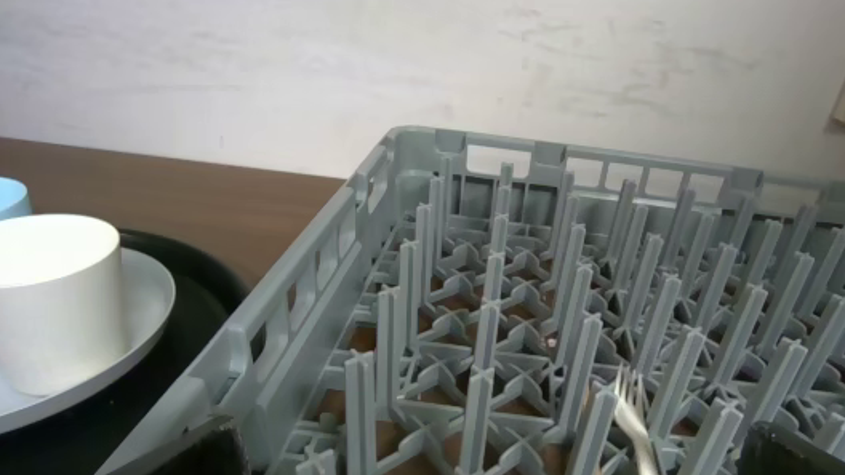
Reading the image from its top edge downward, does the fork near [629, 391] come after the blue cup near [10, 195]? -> yes
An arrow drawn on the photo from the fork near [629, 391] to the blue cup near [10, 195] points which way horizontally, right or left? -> left
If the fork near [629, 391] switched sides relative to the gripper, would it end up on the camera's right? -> no
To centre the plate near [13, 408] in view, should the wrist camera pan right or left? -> left
